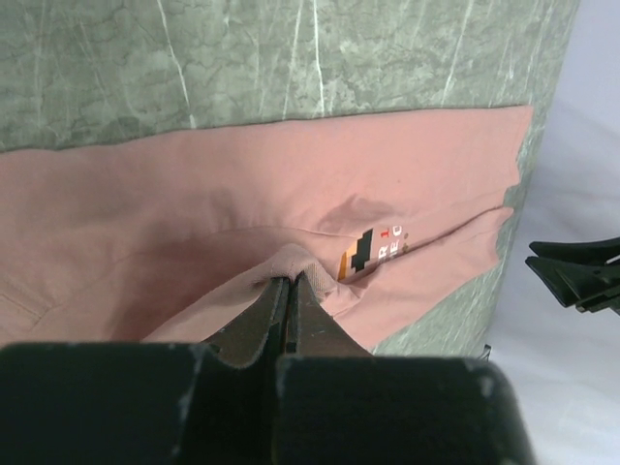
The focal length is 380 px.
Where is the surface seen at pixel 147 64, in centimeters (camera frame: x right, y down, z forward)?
(-7.5, -8.0, 17.6)

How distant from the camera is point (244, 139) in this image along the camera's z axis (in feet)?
0.729

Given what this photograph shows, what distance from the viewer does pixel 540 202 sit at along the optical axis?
2.257 ft

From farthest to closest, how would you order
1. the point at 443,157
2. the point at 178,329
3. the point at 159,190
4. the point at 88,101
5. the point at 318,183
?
the point at 443,157 > the point at 318,183 > the point at 178,329 > the point at 159,190 > the point at 88,101

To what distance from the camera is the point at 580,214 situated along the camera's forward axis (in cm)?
64.8

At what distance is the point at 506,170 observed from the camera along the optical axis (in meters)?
0.529

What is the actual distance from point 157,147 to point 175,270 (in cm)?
7.0

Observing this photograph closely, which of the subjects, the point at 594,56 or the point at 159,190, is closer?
the point at 159,190

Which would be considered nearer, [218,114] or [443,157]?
[218,114]

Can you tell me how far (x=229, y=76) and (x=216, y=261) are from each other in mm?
108

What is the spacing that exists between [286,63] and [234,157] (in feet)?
0.217

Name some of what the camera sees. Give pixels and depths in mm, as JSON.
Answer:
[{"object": "cloth", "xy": [292, 184], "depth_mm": 260}]

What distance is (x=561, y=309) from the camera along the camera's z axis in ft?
2.339

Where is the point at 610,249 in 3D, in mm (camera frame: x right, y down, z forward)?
(391, 19, 485)

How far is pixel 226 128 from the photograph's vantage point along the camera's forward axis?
0.699 feet

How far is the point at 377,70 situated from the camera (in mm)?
289

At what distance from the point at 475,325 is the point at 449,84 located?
19.52 inches

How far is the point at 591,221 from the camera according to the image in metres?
0.640
